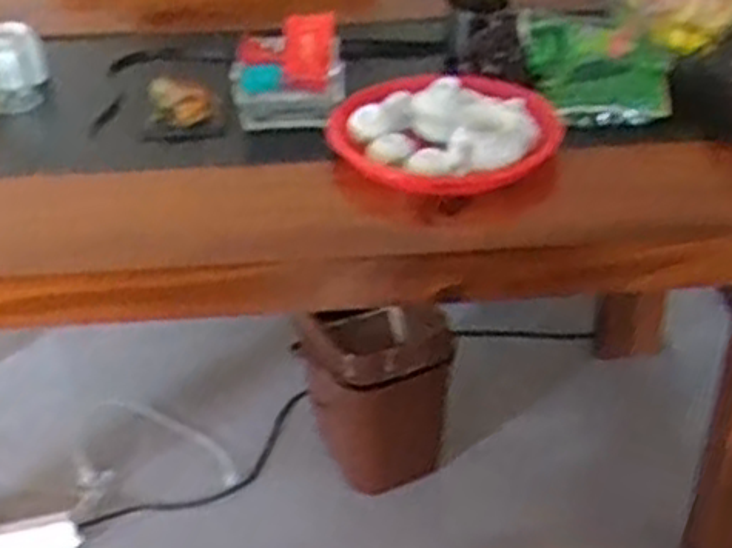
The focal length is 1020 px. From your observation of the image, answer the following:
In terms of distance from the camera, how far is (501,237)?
44.84 inches

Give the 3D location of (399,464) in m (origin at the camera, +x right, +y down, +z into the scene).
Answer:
(0.056, 0.315, 1.687)

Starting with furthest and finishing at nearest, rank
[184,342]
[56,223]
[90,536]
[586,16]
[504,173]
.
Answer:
[184,342], [90,536], [586,16], [56,223], [504,173]

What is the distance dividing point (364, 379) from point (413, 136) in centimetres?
49.2

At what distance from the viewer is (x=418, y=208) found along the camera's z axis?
107.9cm

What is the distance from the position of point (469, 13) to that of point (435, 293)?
42.5 cm

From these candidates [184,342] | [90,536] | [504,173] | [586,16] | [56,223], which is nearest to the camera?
[504,173]

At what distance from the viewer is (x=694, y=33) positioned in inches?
46.01

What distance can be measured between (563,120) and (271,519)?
853mm

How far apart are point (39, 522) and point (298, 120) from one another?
0.797 meters

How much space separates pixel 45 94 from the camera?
126.6 centimetres

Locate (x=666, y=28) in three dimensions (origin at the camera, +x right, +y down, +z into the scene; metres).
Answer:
(0.357, -0.292, 1.204)

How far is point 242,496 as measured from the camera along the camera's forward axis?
163.3 centimetres

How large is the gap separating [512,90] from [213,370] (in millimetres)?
812

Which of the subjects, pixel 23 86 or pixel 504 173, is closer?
pixel 504 173

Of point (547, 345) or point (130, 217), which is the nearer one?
point (130, 217)

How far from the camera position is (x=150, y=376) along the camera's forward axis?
1730 mm

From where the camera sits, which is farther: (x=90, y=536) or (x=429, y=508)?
(x=429, y=508)

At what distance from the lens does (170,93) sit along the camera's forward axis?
1180 millimetres

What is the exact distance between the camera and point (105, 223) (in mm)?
1158

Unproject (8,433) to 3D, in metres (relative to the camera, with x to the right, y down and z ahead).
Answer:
(-0.654, 0.292, 1.882)

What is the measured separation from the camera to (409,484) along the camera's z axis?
172.3cm

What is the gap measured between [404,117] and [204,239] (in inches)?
10.71
